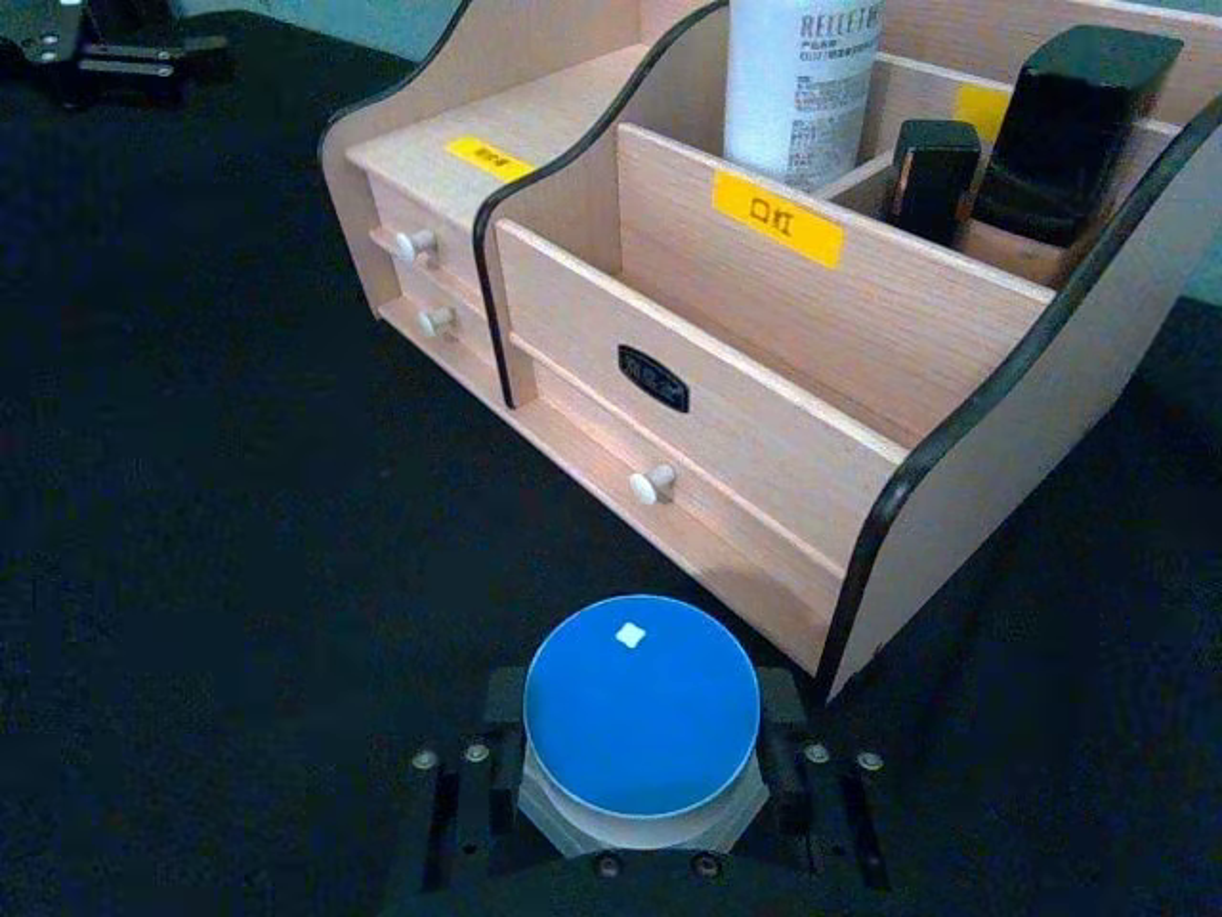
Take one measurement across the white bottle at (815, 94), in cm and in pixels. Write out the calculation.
Real size ≈ 4.2 cm
Edges: (729, 90), (866, 97)
Size in pixels = √((866 − 729)² + (97 − 90)²) = 137 px
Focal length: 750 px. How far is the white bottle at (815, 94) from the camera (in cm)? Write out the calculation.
Distance from the camera = focal length × real size ÷ size in pixels = 750 × 4.2 ÷ 137 = 23.0 cm
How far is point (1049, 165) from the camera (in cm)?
18.4
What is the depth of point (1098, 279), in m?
0.170
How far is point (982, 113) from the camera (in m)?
0.226
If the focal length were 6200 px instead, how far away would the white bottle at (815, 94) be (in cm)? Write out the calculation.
Distance from the camera = focal length × real size ÷ size in pixels = 6200 × 4.2 ÷ 137 = 190.1 cm
